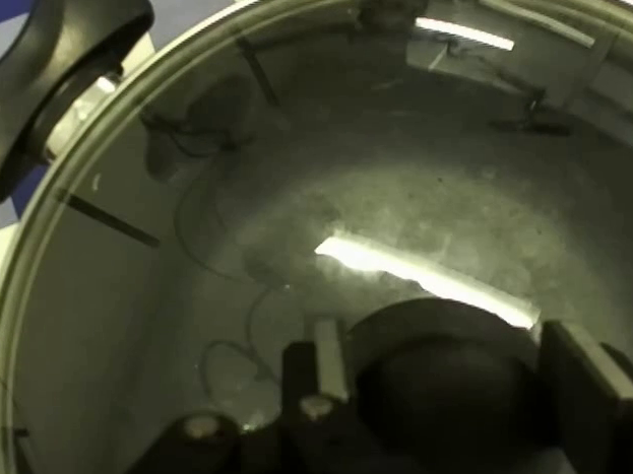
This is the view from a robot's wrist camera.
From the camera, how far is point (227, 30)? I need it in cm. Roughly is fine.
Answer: Relative to the camera, point (227, 30) sits at a depth of 22 cm.
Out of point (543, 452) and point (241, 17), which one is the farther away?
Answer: Of point (543, 452) and point (241, 17), the one farther from the camera is point (241, 17).
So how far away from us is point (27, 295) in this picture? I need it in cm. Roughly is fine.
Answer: Seen from the camera, point (27, 295) lies at a depth of 21 cm.
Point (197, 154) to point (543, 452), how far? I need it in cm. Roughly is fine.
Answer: From point (197, 154) to point (543, 452) it is 13 cm.
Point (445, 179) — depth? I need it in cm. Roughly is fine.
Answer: Point (445, 179) is at a depth of 23 cm.
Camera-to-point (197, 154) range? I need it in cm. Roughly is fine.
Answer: In this image, the depth of point (197, 154) is roughly 22 cm.
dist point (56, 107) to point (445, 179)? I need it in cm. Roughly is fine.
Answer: The 3D distance between point (56, 107) and point (445, 179) comes to 12 cm.
